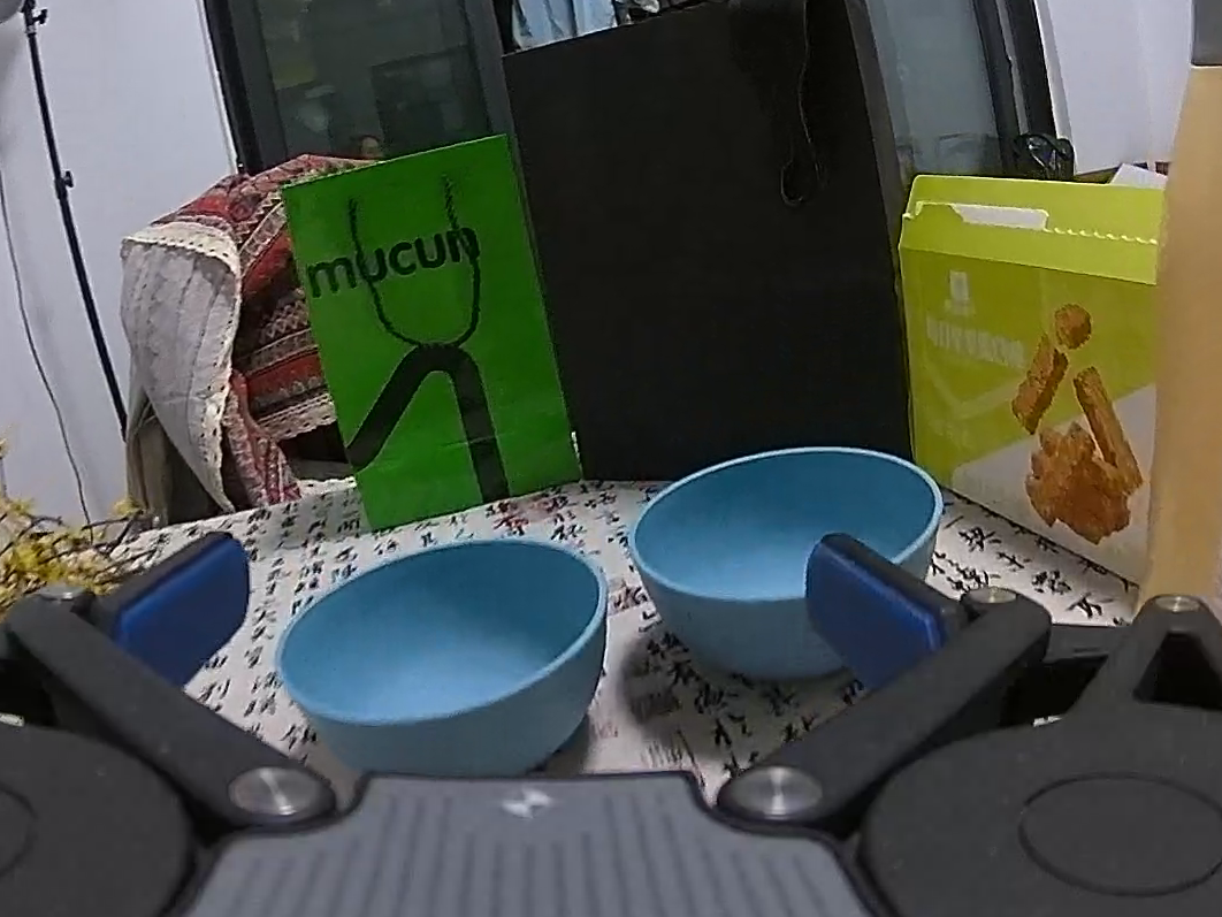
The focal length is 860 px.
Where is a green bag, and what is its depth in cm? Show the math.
Pixel: (437, 337)
Endpoints: (392, 158), (476, 505)
Size in pixels = sqrt((476 - 392)^2 + (505 - 158)^2) = 357 px
Real size ≈ 27.7 cm
Depth = focal length * real size / size in pixels = 860 * 27.7 / 357 = 66.7 cm
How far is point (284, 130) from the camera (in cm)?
207.3
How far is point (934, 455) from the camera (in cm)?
51.5
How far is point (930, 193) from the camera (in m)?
0.483
